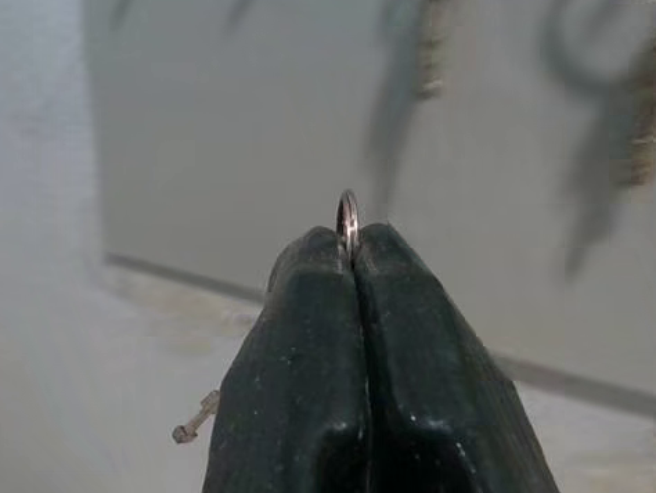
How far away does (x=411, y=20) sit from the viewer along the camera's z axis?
187mm

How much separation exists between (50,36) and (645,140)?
0.26m

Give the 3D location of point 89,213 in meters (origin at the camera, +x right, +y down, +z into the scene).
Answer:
(-0.130, -0.018, 0.299)

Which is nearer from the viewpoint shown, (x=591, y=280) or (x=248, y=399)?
(x=248, y=399)

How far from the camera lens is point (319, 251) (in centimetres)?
8.5

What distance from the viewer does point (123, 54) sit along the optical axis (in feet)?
0.83

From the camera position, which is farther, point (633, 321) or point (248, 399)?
point (633, 321)

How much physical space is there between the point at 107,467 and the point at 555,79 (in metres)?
0.34

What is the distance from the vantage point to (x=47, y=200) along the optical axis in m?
0.31

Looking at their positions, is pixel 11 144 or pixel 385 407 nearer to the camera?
pixel 385 407

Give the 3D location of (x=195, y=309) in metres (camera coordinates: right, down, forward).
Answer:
(-0.067, 0.032, 0.283)

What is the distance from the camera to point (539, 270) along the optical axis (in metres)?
0.20

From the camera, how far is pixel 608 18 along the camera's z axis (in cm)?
16.3

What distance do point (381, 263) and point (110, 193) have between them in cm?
24.0

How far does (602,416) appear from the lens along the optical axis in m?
0.21

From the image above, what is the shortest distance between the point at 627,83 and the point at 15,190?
12.41 inches

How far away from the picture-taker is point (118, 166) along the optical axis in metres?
0.28
